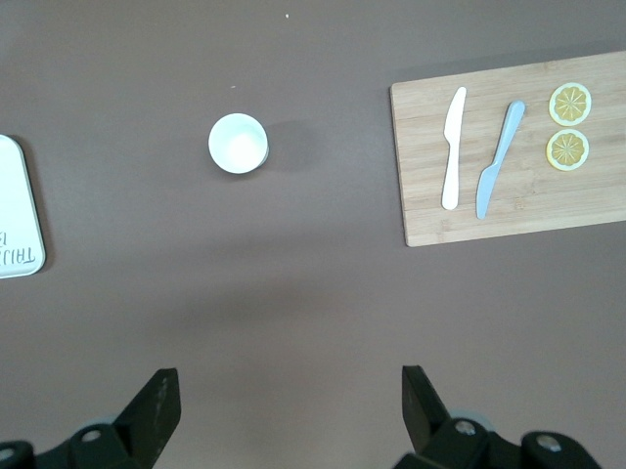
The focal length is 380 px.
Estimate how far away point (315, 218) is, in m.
0.58
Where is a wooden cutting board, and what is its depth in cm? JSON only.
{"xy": [514, 162], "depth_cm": 54.7}
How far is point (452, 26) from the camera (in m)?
0.54
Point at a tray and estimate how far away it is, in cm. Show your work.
Pixel: (19, 209)
Edges: (22, 150), (22, 276)
Apparent size = 276 - 150 = 126 px
True size: about 19.7 cm
Distance = focal length * true size / apparent size = 380 * 19.7 / 126 = 59.4 cm
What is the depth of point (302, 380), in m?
0.61
